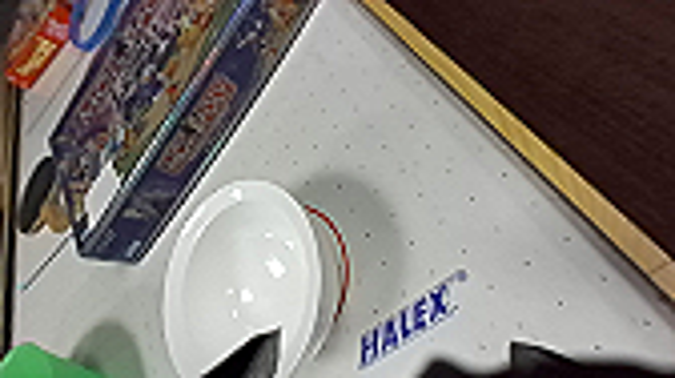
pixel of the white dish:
247,275
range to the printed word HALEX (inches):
10
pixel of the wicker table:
Not in this picture
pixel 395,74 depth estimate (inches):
12
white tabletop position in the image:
484,203
